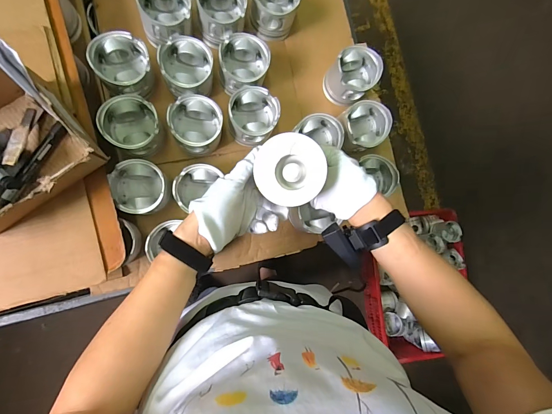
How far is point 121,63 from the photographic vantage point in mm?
547

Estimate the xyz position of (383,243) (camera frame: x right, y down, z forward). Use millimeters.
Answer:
(142, 49, 395)

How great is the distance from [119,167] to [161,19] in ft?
0.919

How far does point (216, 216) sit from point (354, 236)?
195 millimetres

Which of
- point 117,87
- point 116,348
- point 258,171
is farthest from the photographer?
point 117,87

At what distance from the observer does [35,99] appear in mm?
374

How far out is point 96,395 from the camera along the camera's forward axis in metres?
0.282

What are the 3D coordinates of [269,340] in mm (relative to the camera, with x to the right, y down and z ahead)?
(-6, 123, 274)

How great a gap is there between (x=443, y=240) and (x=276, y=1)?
3.785ft

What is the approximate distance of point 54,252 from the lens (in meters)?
0.455

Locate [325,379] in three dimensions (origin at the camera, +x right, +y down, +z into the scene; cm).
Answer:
(3.7, 12.9, 22.4)

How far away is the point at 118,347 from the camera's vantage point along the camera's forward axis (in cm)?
30.3

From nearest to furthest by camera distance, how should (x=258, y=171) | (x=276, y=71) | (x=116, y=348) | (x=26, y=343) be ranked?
1. (x=116, y=348)
2. (x=258, y=171)
3. (x=276, y=71)
4. (x=26, y=343)

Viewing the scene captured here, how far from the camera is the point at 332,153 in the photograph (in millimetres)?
414

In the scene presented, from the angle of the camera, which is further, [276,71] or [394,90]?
[394,90]

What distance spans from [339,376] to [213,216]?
0.710ft

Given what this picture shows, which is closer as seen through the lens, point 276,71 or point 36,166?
point 36,166

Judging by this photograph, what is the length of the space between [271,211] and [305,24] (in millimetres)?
487

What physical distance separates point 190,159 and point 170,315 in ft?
1.157

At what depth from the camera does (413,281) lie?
36.9cm

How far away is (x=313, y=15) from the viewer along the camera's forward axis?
67.6cm

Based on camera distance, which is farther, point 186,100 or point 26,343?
point 26,343

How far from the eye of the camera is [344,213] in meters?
0.419
